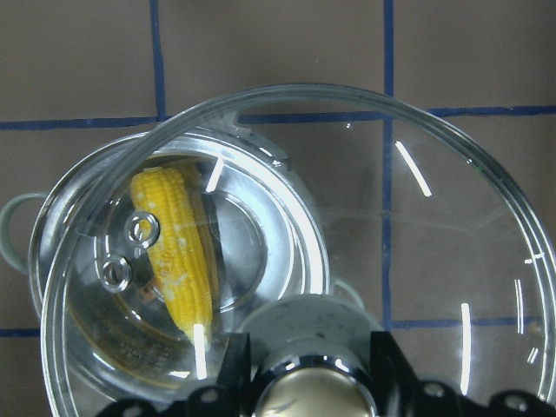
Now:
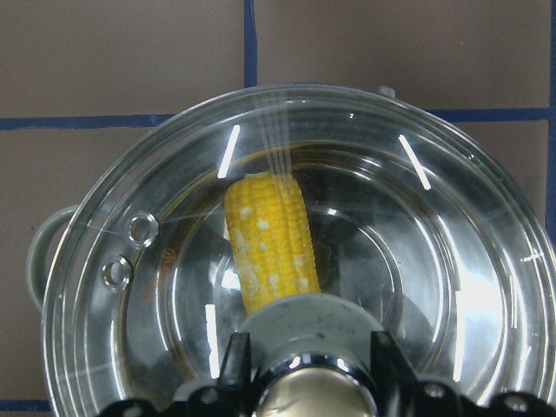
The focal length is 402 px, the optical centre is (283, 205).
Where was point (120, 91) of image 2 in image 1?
[63, 101]
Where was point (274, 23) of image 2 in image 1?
[176, 47]
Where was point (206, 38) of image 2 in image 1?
[125, 59]
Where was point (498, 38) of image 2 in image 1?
[344, 56]
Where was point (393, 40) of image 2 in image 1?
[266, 59]
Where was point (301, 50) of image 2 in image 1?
[197, 68]
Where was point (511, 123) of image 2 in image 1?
[355, 121]
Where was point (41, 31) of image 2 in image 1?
[0, 56]
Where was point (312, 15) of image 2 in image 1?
[204, 40]
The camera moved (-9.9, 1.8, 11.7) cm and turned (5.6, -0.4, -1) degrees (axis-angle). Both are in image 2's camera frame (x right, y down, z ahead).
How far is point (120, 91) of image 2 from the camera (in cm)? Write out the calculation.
Match in image 1: (63, 101)
Lens distortion: small
Without the rotation = (63, 101) rotated by (-5.6, 0.4, 1) degrees = (73, 139)
Shift in y = 139 - 91 = 48 px
Pixels from centre = 139 - 205 = -66 px
Depth = (focal length · move down - pixels from centre · move ahead) / shift = (402 · 1.8 - (-66) · 11.7) / 48 = (723.6 - (-772.2)) / 48 = 1495.8 / 48 = 31.2 cm
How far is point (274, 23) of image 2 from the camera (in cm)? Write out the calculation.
Match in image 1: (176, 47)
Lens distortion: small
Without the rotation = (176, 47) rotated by (-5.6, 0.4, 1) degrees = (185, 89)
Shift in x = 185 - 274 = -89 px
Pixels from centre = 185 - 283 = -98 px
Depth = (focal length · move right - pixels from centre · move ahead) / shift = (402 · (-9.9) - (-98) · 11.7) / (-89) = (-3979.8 - (-1146.6)) / (-89) = -2833.2 / (-89) = 31.8 cm
